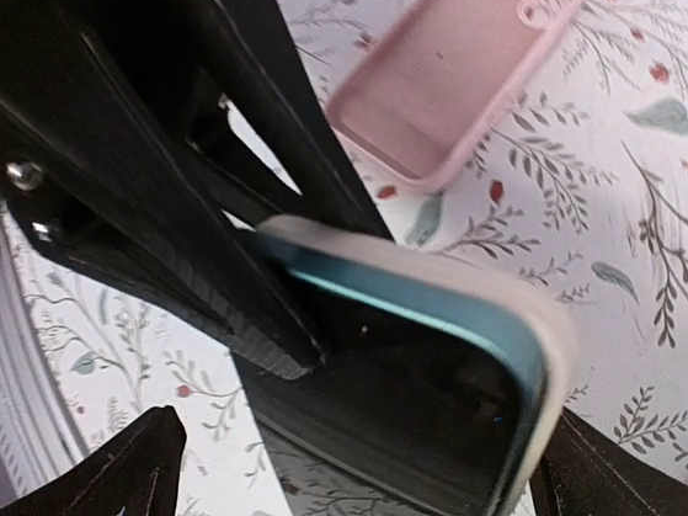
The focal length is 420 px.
**Gripper fingertips — closer to the floral cloth near x=597, y=195 or the pink phone case near x=436, y=84?
A) the pink phone case
B) the floral cloth**
B) the floral cloth

